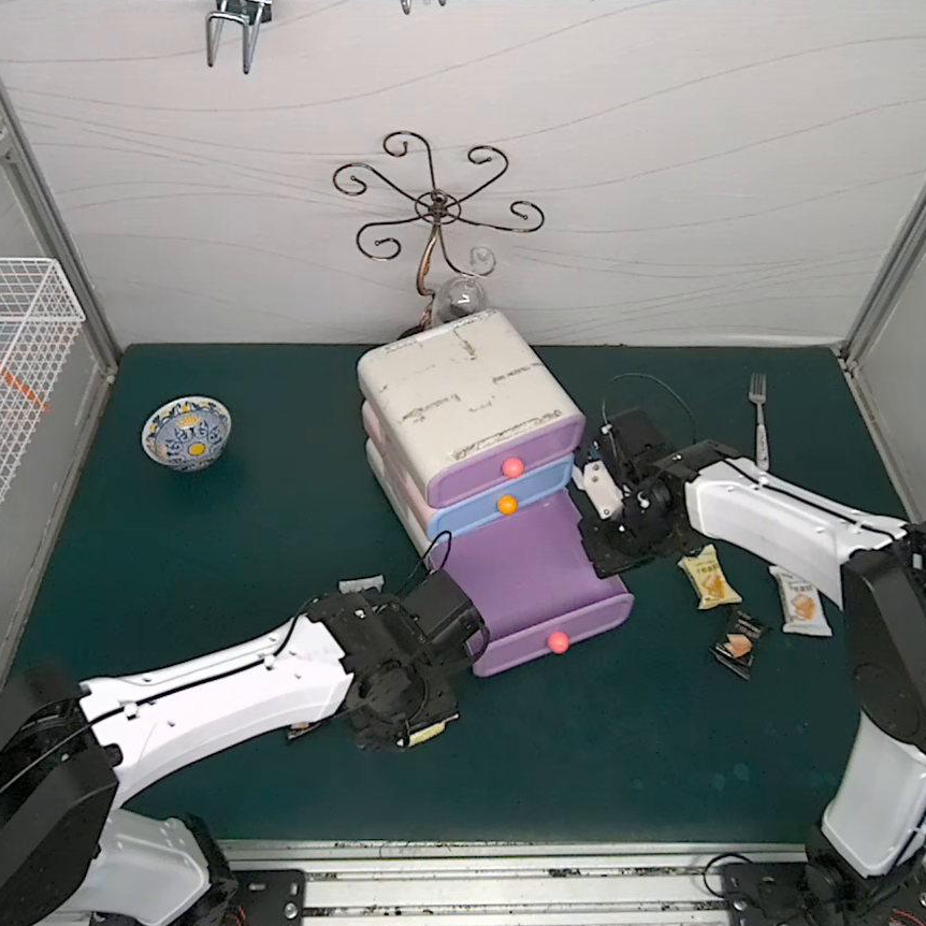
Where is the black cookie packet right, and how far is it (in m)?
(736, 649), 0.910 m
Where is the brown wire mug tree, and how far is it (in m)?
(444, 215), 0.943 m
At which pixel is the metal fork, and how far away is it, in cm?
(758, 387), 119.7 cm
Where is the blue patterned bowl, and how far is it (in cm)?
(185, 433), 110.3 cm
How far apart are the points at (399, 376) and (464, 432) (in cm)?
10.6
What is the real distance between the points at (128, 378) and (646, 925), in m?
0.991
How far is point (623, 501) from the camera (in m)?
0.737
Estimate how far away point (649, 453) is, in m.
0.773
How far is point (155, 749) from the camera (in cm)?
45.3
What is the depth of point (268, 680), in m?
0.524
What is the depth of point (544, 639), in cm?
86.9
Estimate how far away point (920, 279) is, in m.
1.121
